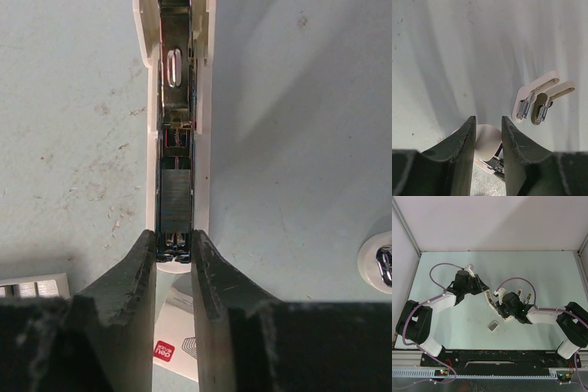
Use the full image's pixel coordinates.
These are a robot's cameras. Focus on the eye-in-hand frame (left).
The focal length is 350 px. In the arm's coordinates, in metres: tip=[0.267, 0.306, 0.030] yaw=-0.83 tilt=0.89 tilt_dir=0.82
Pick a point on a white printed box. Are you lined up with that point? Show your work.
White printed box: at (179, 341)
Where the gripper would land, going straight down: (173, 238)
Gap right in the picture ≈ 0.001 m
Gap up in the picture ≈ -0.047 m
Picture right, in the arm's axes = (cos(yaw), sin(yaw)) = (cos(-0.83), sin(-0.83)) = (0.675, -0.738)
Picture up, in the arm's axes = (-sin(yaw), cos(yaw)) = (0.738, 0.675)
Move = gap right * picture right + gap up * picture up = 0.001 * (0.675, -0.738) + (-0.047) * (0.738, 0.675) = (-0.034, -0.032) m
New position = tip + move = (0.267, 0.306) + (-0.034, -0.032) = (0.233, 0.274) m
Distance to move = sqrt((-0.034)^2 + (-0.032)^2) = 0.047 m
Lined up (within 0.02 m)? 0.047 >= 0.02, so no
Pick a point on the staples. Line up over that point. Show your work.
Staples: at (12, 287)
Where the gripper would land, going straight down: (173, 238)
Gap right in the picture ≈ -0.082 m
Gap up in the picture ≈ -0.026 m
Picture right, in the arm's axes = (cos(yaw), sin(yaw)) = (cos(-0.83), sin(-0.83)) = (0.675, -0.738)
Picture up, in the arm's axes = (-sin(yaw), cos(yaw)) = (0.738, 0.675)
Move = gap right * picture right + gap up * picture up = -0.082 * (0.675, -0.738) + (-0.026) * (0.738, 0.675) = (-0.075, 0.043) m
New position = tip + move = (0.267, 0.306) + (-0.075, 0.043) = (0.192, 0.349) m
Distance to move = sqrt((-0.075)^2 + 0.043^2) = 0.086 m
Lined up before moving (within 0.02 m)? 0.086 >= 0.02, so no
